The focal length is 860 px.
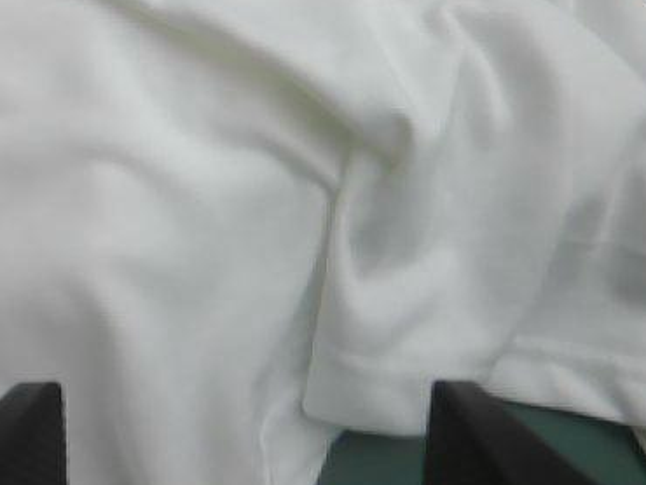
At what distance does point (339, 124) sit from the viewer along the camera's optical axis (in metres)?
0.24

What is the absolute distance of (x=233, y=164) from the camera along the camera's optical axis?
0.767ft

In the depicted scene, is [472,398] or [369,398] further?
[369,398]

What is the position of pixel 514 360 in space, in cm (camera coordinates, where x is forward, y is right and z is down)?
(28.2, 6.0, 3.7)

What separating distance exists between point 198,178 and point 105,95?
0.03 metres

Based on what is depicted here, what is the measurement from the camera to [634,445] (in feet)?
0.96

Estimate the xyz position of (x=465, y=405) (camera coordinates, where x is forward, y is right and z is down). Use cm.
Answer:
(10.9, 1.7, 2.0)

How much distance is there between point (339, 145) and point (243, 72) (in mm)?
34

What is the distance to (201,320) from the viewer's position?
0.728 ft

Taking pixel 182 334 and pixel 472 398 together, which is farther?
pixel 182 334

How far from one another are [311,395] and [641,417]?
0.11m

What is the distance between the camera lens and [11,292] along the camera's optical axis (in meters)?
0.21

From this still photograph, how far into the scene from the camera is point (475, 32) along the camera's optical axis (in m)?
0.26

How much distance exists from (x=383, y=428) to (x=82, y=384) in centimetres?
8.4

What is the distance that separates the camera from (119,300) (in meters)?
0.21

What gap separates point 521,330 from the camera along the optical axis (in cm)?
28.2

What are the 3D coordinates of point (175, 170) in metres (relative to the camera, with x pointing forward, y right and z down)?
(0.227, -0.039, -0.019)

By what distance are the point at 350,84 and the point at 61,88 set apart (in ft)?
0.25

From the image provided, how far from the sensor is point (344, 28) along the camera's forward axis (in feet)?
0.78

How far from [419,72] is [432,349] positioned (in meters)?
0.08
